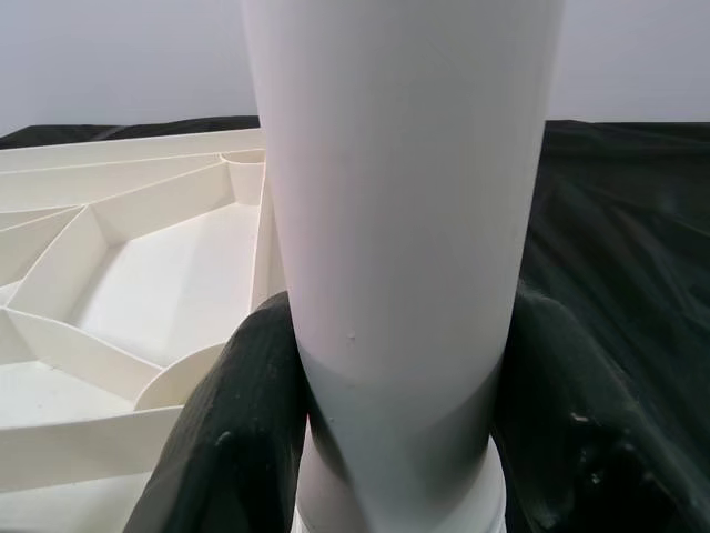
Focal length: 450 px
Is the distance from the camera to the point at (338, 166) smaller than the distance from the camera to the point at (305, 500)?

Yes.

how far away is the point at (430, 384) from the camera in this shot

62mm.

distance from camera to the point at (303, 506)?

86mm.

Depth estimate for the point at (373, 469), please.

72mm.

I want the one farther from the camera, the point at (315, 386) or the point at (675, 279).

The point at (675, 279).

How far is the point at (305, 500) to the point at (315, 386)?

30mm.

